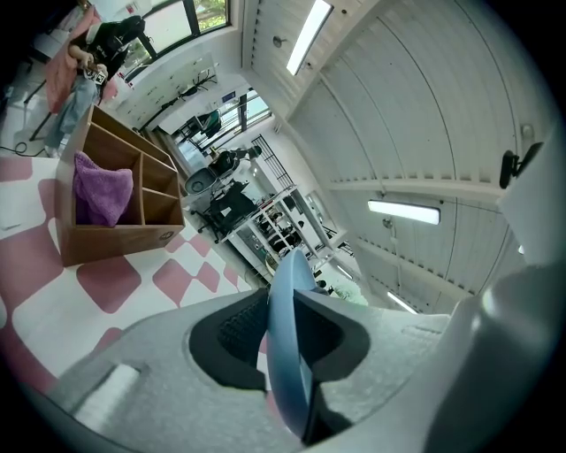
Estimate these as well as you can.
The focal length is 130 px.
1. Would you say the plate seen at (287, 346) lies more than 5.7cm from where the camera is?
yes
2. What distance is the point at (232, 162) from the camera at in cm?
approx. 156cm
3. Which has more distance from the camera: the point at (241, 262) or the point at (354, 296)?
the point at (241, 262)
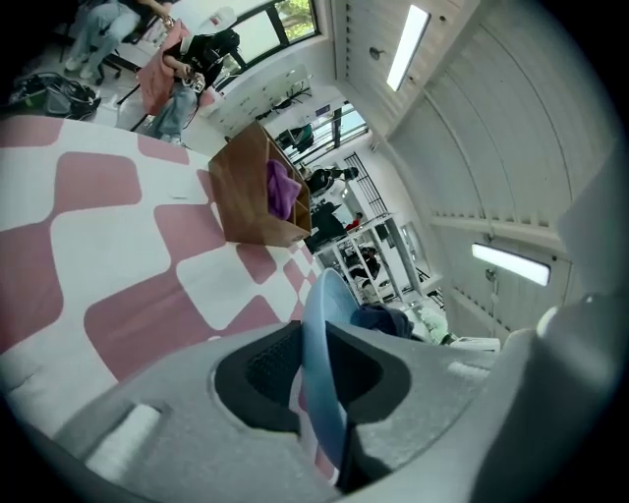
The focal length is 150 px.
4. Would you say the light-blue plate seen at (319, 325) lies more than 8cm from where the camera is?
yes
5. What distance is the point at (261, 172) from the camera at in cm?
approx. 17cm
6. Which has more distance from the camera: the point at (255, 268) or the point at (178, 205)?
the point at (255, 268)
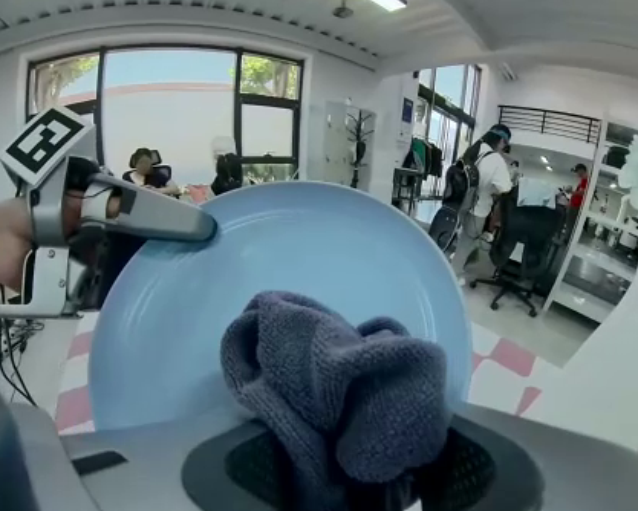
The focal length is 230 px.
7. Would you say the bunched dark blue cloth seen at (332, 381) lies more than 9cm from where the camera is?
no
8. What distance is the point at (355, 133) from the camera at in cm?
approx. 291cm
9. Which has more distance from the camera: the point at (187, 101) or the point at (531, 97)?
the point at (531, 97)
